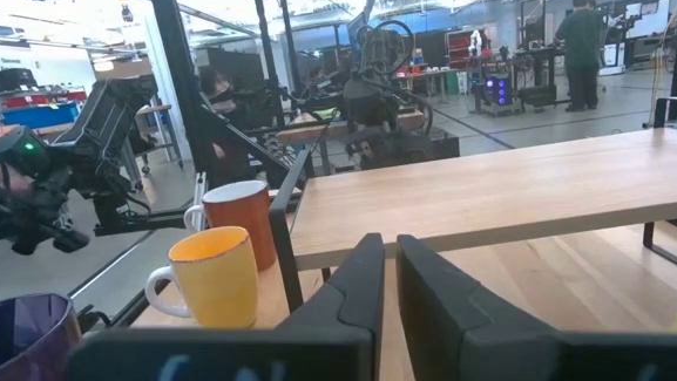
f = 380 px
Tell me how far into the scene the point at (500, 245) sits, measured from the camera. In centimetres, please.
Approximately 51.1 cm
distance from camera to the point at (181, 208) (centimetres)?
Approximately 88.1 cm
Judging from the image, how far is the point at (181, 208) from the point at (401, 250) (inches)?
Approximately 34.4 in
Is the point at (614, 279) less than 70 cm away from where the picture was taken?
Yes
